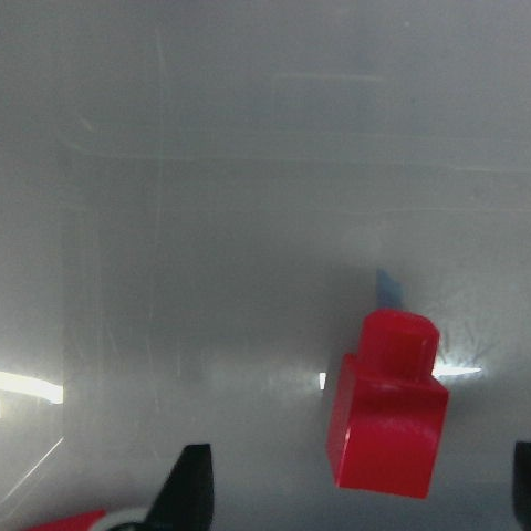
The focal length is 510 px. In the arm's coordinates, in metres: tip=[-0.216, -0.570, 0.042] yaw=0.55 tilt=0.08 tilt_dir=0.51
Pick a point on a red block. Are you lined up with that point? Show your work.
Red block: at (386, 414)
Going straight down, the gripper lands at: (362, 442)
Offset right in the image: about 0.008 m
Offset up in the image: about 0.009 m
Image right, in the arm's axes = (cos(yaw), sin(yaw)) = (cos(0.55), sin(0.55)) = (0.853, 0.523)
Image up, in the arm's axes = (-sin(yaw), cos(yaw)) = (-0.523, 0.853)
Move = offset right * image right + offset up * image up = 0.008 * (0.853, 0.523) + 0.009 * (-0.523, 0.853) = (0.002, 0.012) m
Goal = tip + move = (-0.216, -0.570) + (0.002, 0.012) = (-0.214, -0.558) m
Length of the move = sqrt(0.002^2 + 0.012^2) = 0.012 m
Lined up (within 0.02 m)? 0.012 < 0.02, so yes
